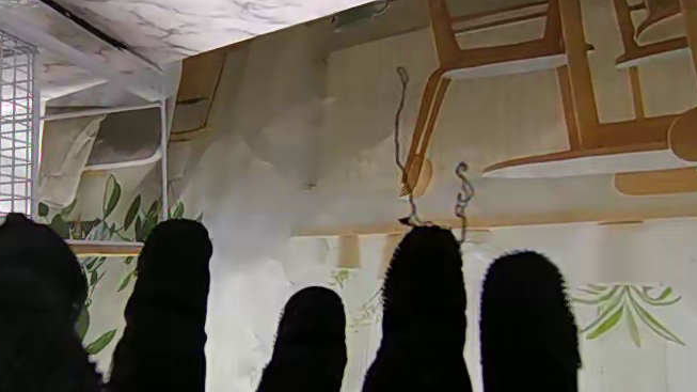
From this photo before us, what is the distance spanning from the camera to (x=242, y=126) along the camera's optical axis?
804mm

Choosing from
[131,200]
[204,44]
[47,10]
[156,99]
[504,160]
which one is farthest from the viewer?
[131,200]

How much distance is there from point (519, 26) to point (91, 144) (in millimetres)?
688

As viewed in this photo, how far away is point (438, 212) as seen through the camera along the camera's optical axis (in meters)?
0.636

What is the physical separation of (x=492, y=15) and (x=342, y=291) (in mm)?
351

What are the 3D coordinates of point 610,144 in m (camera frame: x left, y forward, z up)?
(-0.238, 0.583, 0.047)

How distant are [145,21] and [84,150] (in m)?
0.591

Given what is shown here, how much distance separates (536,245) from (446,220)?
9.1cm

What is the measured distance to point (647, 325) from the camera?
20.66 inches

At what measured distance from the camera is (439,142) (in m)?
0.661

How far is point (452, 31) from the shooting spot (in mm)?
703

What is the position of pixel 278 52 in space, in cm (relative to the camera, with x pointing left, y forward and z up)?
(10.1, 82.0, 20.0)

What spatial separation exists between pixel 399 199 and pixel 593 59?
0.765 ft

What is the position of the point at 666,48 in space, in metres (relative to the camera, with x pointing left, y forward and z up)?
(-0.290, 0.592, 0.136)

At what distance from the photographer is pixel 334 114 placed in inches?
29.03

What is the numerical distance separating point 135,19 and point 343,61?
0.357m

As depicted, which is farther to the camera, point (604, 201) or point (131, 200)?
point (131, 200)

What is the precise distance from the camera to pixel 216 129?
0.825 meters

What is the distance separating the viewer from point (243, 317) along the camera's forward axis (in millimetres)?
715

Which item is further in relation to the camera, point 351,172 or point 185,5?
point 351,172

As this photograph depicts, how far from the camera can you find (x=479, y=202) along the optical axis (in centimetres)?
61.9

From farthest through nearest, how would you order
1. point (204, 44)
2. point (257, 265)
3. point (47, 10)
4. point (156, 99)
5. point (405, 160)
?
point (257, 265)
point (405, 160)
point (156, 99)
point (204, 44)
point (47, 10)

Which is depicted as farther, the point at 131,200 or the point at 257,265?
the point at 131,200
